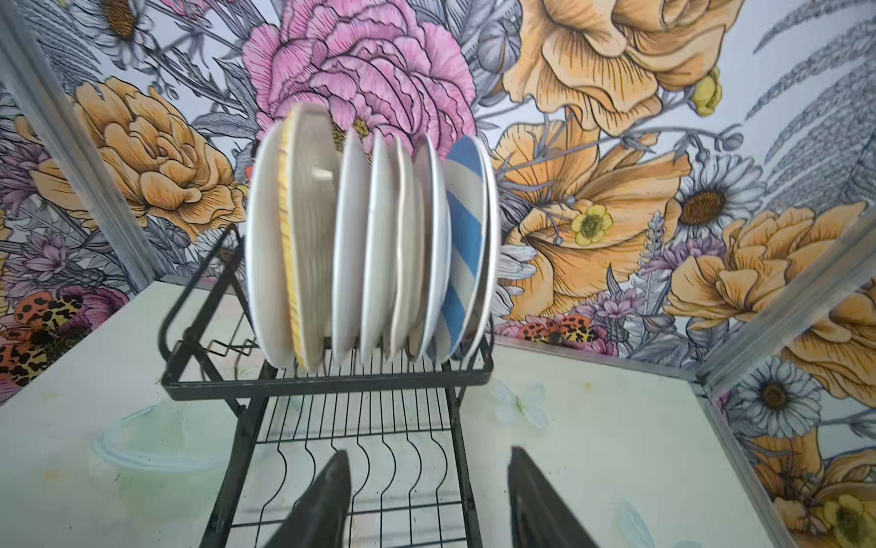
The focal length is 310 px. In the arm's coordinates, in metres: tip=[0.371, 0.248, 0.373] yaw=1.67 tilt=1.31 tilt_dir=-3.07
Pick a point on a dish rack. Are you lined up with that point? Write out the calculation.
Dish rack: at (331, 379)
Going straight down, the gripper lands: below the image
Gap right in the image ≈ -0.066 m
Gap up in the image ≈ 0.105 m
Image right, in the arm's axes = (cos(yaw), sin(yaw)) = (cos(1.67), sin(1.67)) = (-0.099, 0.995)
Image up, in the arm's axes = (-sin(yaw), cos(yaw)) = (-0.995, -0.099)
Move = gap right × image right + gap up × image up = -0.066 × (-0.099, 0.995) + 0.105 × (-0.995, -0.099) = (-0.098, -0.076) m
Goal = tip + move = (0.371, 0.248) + (-0.098, -0.076) = (0.273, 0.172) m
Length of the move = √((-0.098)² + (-0.076)²) = 0.124 m
Lined up (within 0.02 m)? 0.124 ≥ 0.02, so no
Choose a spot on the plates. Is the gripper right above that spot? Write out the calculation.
Plates: at (370, 246)
Going straight down, the gripper lands: below the image
Gap right in the image ≈ -0.033 m
Gap up in the image ≈ 0.129 m
Image right, in the arm's axes = (cos(yaw), sin(yaw)) = (cos(1.67), sin(1.67)) = (-0.099, 0.995)
Image up, in the arm's axes = (-sin(yaw), cos(yaw)) = (-0.995, -0.099)
Move = gap right × image right + gap up × image up = -0.033 × (-0.099, 0.995) + 0.129 × (-0.995, -0.099) = (-0.125, -0.046) m
Goal = tip + move = (0.371, 0.248) + (-0.125, -0.046) = (0.246, 0.202) m
Length of the move = √((-0.125)² + (-0.046)²) = 0.133 m
Lined up (within 0.02 m)? 0.133 ≥ 0.02, so no
